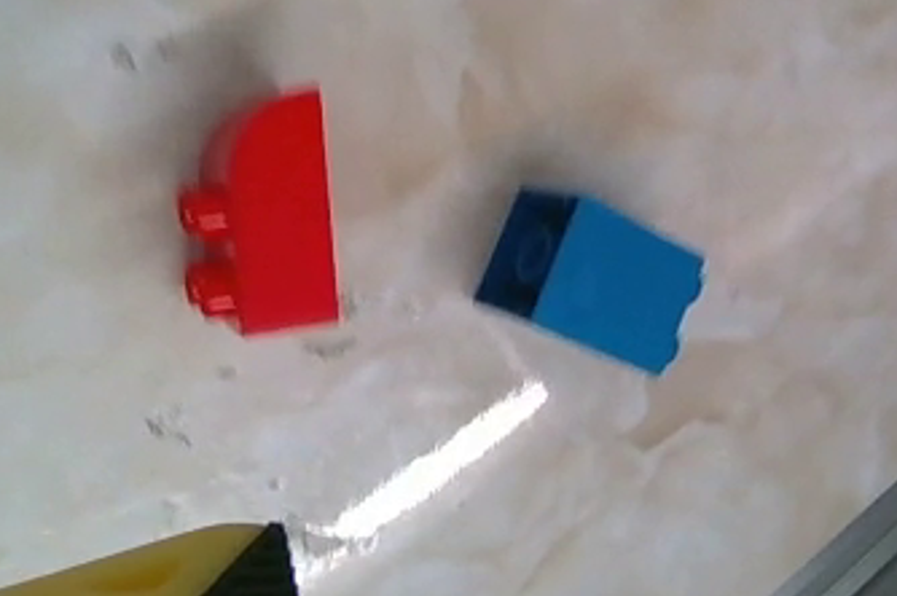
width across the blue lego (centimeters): 3.0
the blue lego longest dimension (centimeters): 4.7
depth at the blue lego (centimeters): 23.8
